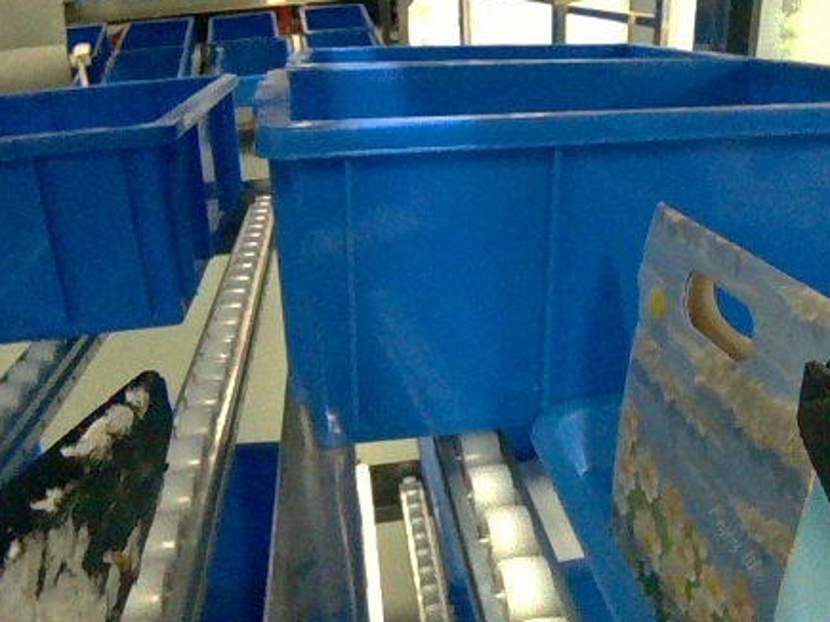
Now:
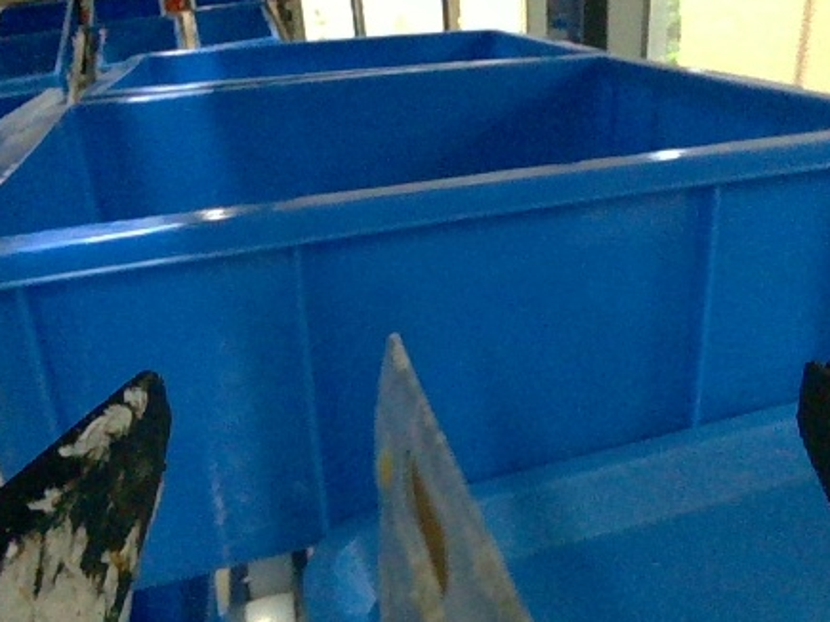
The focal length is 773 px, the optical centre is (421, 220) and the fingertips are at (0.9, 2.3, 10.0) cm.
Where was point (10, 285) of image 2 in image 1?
[344, 155]
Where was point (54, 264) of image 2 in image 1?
[378, 141]
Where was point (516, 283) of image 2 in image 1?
[725, 203]
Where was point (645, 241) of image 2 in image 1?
out of view
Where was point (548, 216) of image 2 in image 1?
[758, 146]
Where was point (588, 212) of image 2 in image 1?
[791, 147]
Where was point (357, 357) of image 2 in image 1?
[587, 255]
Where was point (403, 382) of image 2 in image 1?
[682, 228]
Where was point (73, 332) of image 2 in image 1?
[373, 205]
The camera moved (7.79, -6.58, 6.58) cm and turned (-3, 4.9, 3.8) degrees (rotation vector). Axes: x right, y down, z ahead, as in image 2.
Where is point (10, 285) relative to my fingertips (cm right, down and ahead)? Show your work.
In image 1: (344, 155)
Lens distortion: small
Corrected for the turn = (344, 155) rotated by (3, -4.9, -3.8) degrees = (270, 121)
Shift in x = 270 - 10 = 260 px
Pixels from centre = 270 - 421 = -151 px
Depth = (focal length * move right - pixels from centre * move ahead) / shift = (773 * 7.79 - (-151) * 6.58) / 260 = (6021.67 - (-993.58)) / 260 = 7015.25 / 260 = 27.0 cm
Right of the camera = (x - centre x) * depth / focal length = (10 - 421) * 27.0 / 773 = -14.4 cm
Down from the camera = (y - centre y) * depth / focal length = (285 - 220) * 27.0 / 773 = 2.3 cm
From the fingertips = (right, down, depth) - fingertips = (-14.4, 2.3, 27.0) - (0.9, 2.3, 10.0) = (-15.3, 0.0, 17.0) cm
Is that point where the fingertips would close? no
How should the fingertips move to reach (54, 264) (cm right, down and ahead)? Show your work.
In image 1: (378, 141)
Lens distortion: small
Corrected for the turn = (378, 141) rotated by (3, -4.9, -3.8) degrees = (304, 104)
Shift in x = 304 - 54 = 250 px
Pixels from centre = 304 - 421 = -117 px
Depth = (focal length * move right - pixels from centre * move ahead) / shift = (773 * 7.79 - (-117) * 6.58) / 250 = (6021.67 - (-769.86)) / 250 = 6791.53 / 250 = 27.2 cm
Right of the camera = (x - centre x) * depth / focal length = (54 - 421) * 27.2 / 773 = -12.9 cm
Down from the camera = (y - centre y) * depth / focal length = (264 - 220) * 27.2 / 773 = 1.5 cm
From the fingertips = (right, down, depth) - fingertips = (-12.9, 1.5, 27.2) - (0.9, 2.3, 10.0) = (-13.8, -0.8, 17.2) cm
Is that point where the fingertips would close? no
